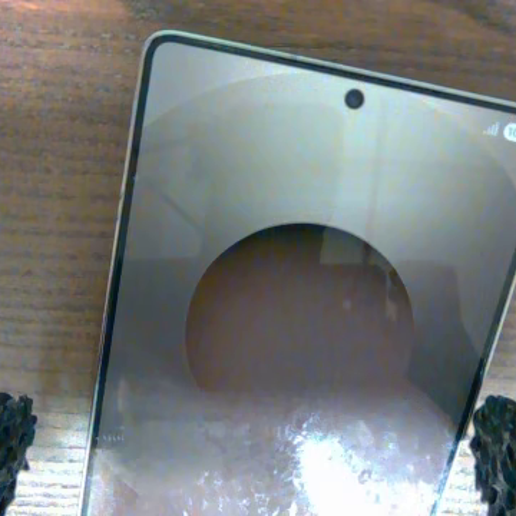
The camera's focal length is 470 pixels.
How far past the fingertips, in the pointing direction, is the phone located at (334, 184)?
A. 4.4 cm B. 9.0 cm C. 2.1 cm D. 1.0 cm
C
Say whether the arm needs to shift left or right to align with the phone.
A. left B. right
B
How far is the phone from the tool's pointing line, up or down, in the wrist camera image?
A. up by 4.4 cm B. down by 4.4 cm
A
